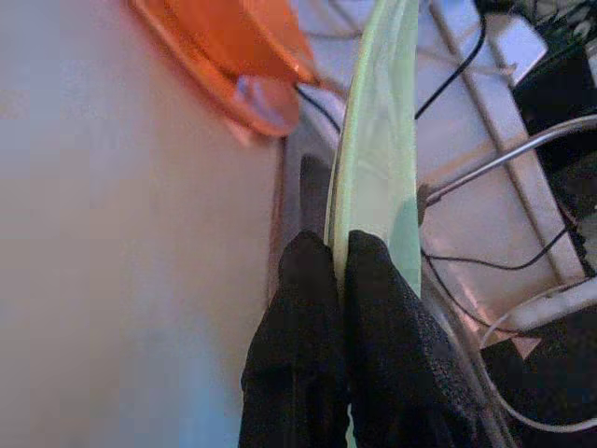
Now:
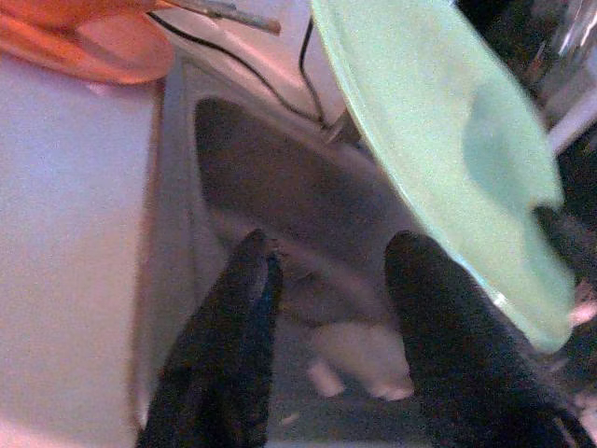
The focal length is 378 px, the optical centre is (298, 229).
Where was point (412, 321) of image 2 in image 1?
on the gripper
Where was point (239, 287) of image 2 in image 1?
on the gripper
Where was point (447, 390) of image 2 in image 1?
on the gripper
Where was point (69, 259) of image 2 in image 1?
[217, 277]
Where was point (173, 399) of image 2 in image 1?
on the gripper
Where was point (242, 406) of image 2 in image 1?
on the gripper
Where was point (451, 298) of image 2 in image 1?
on the gripper
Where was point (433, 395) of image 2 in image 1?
on the gripper
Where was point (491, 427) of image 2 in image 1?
on the gripper
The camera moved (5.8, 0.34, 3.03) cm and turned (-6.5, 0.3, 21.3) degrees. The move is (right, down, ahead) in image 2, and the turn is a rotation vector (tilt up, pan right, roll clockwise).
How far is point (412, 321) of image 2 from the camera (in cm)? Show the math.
In image 1: it moves with the camera, so can't triangulate
Depth by eye ≈ 7.8 cm
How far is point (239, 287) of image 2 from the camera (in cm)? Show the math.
In image 1: it moves with the camera, so can't triangulate
Depth by eye ≈ 7.4 cm
